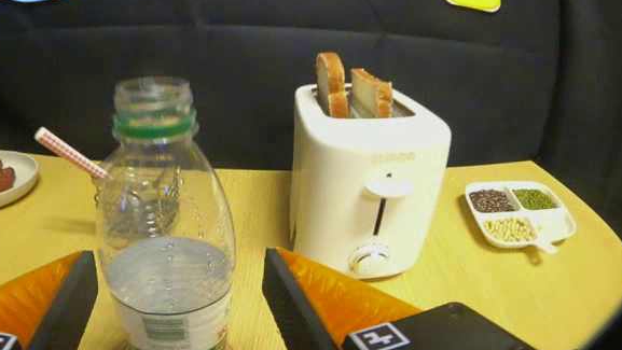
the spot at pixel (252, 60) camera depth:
51.9 centimeters.
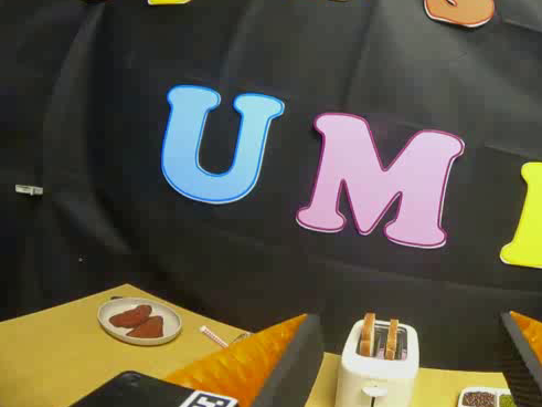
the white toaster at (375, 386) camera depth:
44.0 centimeters.
